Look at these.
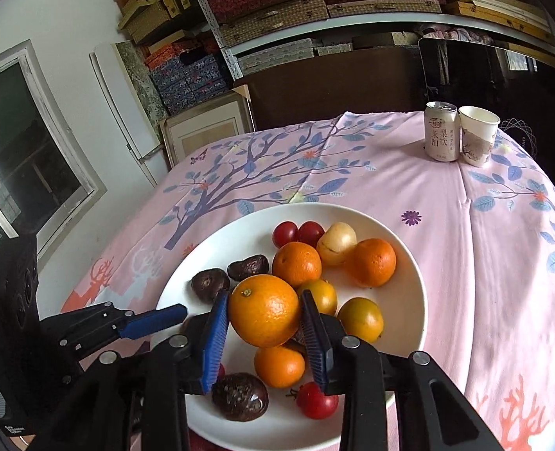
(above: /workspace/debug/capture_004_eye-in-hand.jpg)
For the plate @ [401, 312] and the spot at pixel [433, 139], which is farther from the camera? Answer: spot at pixel [433, 139]
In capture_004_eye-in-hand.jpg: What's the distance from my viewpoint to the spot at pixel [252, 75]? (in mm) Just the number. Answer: 1062
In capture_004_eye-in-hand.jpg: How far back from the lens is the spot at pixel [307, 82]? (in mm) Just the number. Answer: 1001
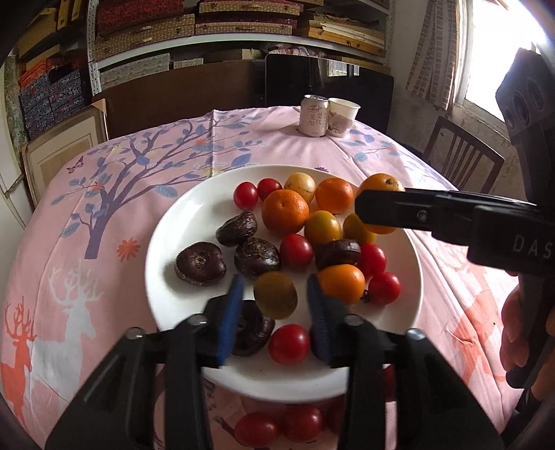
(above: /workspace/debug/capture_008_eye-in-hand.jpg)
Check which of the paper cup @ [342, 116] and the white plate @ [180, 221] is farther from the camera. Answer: paper cup
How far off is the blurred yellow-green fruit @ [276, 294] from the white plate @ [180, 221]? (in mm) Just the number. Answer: 138
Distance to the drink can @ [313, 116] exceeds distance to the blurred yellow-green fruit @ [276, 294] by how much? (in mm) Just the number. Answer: 299
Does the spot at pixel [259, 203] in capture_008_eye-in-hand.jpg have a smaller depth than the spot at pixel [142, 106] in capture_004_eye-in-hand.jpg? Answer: yes
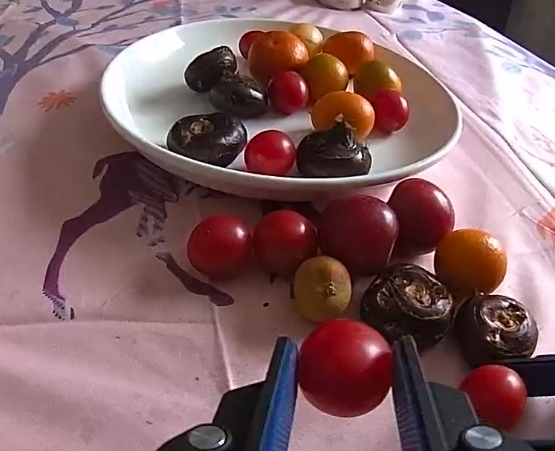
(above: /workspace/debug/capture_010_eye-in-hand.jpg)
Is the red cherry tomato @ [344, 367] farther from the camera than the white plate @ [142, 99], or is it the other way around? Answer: white plate
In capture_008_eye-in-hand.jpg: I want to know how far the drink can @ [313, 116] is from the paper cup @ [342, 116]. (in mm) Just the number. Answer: 66
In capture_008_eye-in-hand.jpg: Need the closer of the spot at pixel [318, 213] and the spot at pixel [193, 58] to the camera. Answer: spot at pixel [318, 213]
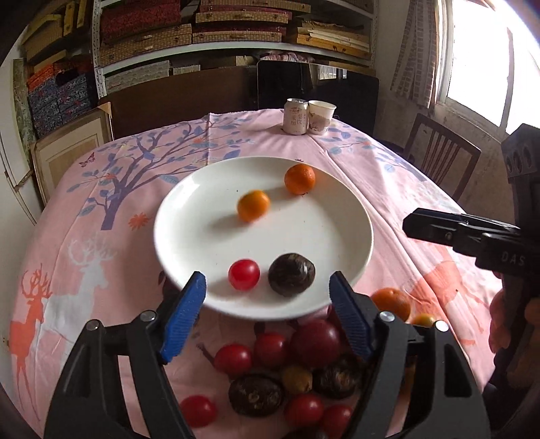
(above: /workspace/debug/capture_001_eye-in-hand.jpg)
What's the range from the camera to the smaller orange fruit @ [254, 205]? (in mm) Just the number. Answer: 242
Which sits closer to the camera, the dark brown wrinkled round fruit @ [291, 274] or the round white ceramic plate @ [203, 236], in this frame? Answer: dark brown wrinkled round fruit
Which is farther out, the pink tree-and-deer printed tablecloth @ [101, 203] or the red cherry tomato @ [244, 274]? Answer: pink tree-and-deer printed tablecloth
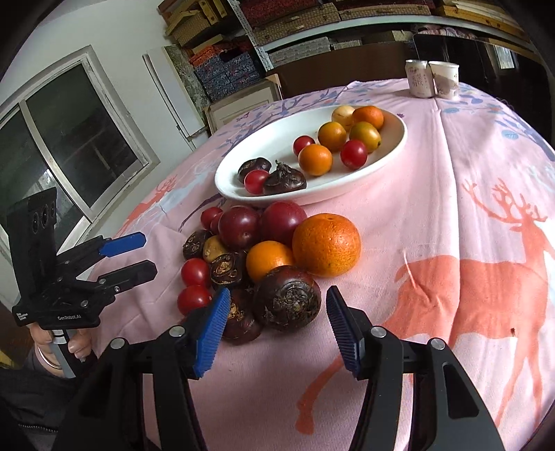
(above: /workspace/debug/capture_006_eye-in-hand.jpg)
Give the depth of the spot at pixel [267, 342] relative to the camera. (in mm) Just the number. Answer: 128
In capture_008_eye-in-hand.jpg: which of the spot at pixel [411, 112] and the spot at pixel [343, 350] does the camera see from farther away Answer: spot at pixel [411, 112]
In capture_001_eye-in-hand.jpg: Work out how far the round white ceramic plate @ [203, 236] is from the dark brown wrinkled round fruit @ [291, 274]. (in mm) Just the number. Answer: 120
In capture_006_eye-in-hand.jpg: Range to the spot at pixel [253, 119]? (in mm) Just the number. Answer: 593
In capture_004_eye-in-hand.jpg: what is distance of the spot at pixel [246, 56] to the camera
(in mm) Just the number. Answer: 1027
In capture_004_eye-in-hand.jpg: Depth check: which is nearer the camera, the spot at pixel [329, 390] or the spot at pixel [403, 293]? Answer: spot at pixel [329, 390]
